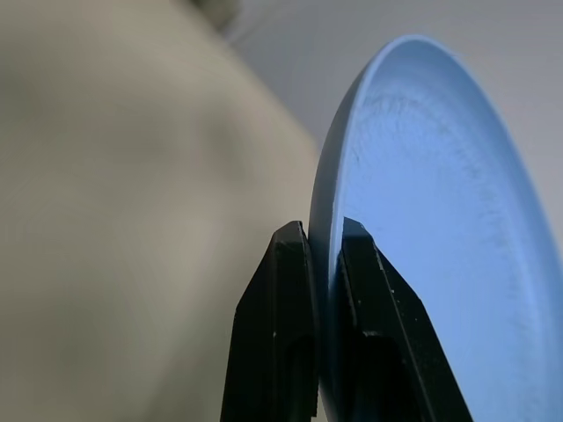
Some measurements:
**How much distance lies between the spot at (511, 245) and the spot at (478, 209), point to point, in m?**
0.036 m.

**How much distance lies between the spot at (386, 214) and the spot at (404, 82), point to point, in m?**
0.059 m.

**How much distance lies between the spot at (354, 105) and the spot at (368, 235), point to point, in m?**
0.035 m.

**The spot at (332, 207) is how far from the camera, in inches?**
2.9 in.

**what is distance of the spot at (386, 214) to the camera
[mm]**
130 mm.

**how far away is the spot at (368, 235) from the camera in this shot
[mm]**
77 mm.

